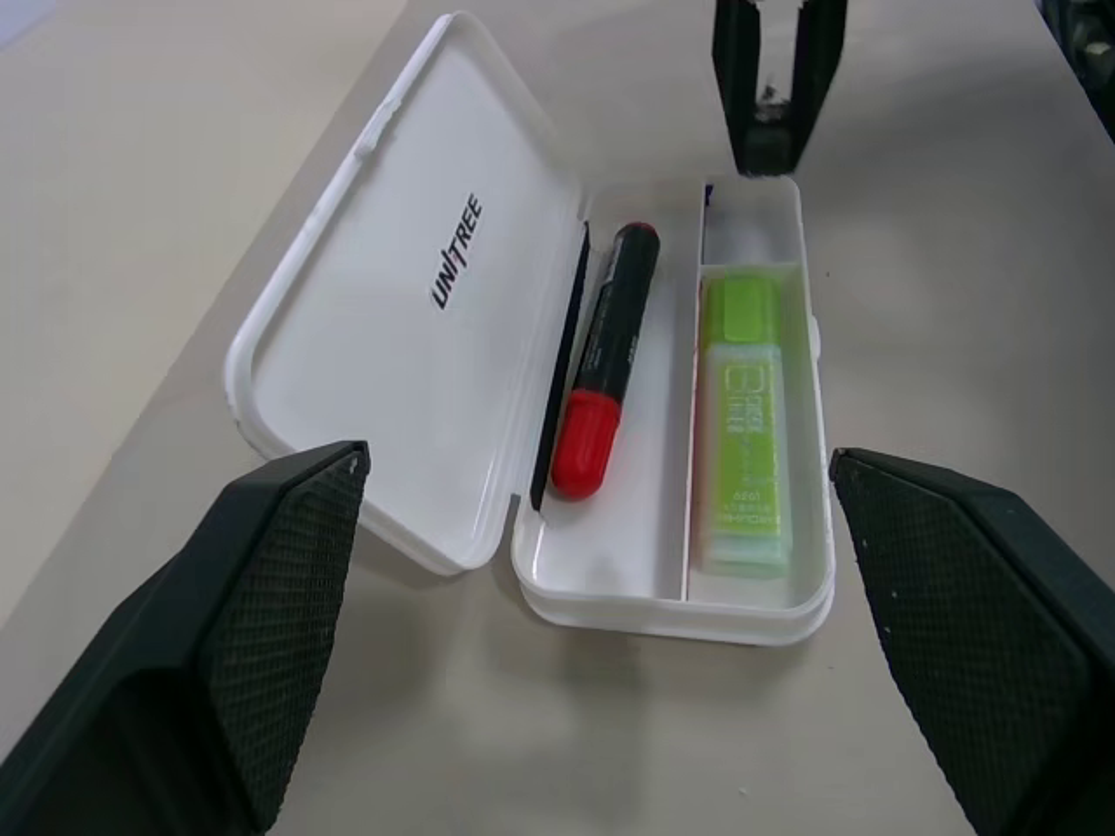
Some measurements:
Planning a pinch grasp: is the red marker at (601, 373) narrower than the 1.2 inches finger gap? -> yes
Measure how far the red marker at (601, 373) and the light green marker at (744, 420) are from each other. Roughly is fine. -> 2 inches
